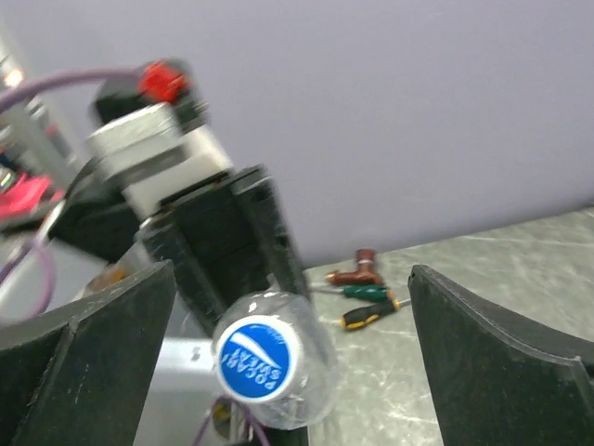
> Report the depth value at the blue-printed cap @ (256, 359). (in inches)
~5.5 inches
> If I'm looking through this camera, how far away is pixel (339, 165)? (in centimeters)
~69.0 centimeters
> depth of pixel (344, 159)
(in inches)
~26.9 inches
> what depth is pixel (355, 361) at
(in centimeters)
~65.0 centimeters
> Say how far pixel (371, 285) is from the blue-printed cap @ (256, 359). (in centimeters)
~61.0 centimeters
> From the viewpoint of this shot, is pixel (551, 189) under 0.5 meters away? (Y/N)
N
